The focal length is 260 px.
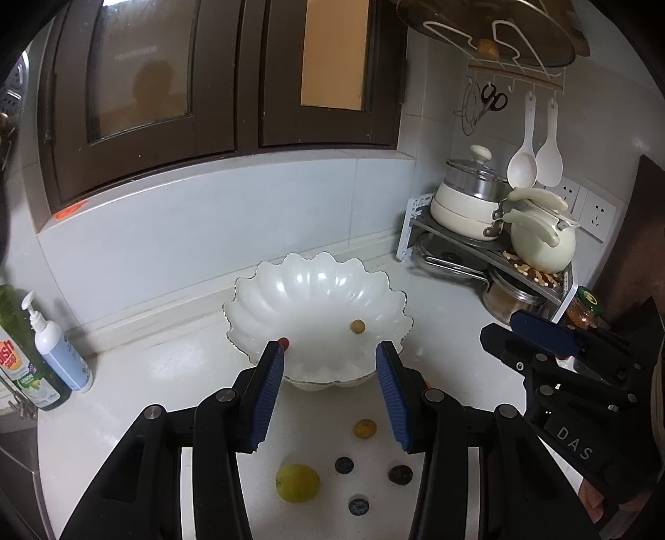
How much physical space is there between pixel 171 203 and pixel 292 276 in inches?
10.00

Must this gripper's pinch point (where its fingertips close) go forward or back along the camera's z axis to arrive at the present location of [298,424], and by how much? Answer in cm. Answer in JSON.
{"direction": "forward", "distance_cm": 16.1}

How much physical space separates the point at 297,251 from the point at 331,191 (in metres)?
0.134

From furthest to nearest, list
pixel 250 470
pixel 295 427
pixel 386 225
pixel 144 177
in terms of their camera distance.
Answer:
pixel 386 225 → pixel 144 177 → pixel 295 427 → pixel 250 470

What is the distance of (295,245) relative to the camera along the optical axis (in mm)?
492

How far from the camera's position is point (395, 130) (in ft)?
1.785

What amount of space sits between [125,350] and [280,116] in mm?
509

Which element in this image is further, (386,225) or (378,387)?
(386,225)

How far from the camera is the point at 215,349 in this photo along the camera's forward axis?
37.6cm

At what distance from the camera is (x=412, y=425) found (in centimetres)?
6.3

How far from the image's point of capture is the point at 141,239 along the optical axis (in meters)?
0.309

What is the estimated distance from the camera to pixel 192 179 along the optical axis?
12.32 inches

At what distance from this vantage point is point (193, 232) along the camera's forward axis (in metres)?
0.360

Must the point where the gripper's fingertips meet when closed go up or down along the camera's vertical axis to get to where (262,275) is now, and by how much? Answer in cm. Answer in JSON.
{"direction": "up", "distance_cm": 4.5}

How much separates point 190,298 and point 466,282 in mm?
616

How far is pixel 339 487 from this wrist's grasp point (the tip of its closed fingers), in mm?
223

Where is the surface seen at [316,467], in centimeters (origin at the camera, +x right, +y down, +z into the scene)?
(-1.6, 22.0, 24.4)

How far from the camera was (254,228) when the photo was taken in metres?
0.423

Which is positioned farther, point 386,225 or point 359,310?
point 386,225

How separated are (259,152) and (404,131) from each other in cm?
36.7

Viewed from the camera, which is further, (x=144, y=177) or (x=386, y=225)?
(x=386, y=225)

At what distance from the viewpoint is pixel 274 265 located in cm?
46.4

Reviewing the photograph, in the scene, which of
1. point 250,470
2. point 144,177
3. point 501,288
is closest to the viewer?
point 250,470

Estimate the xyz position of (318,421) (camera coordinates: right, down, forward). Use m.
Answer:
(-0.015, 0.182, 0.297)

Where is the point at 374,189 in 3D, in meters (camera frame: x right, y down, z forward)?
(0.098, -0.202, 0.528)

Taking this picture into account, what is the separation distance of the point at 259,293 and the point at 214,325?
0.102 meters

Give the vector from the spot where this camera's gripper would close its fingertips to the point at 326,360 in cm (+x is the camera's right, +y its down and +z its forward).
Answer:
(-0.5, 8.4, 23.9)
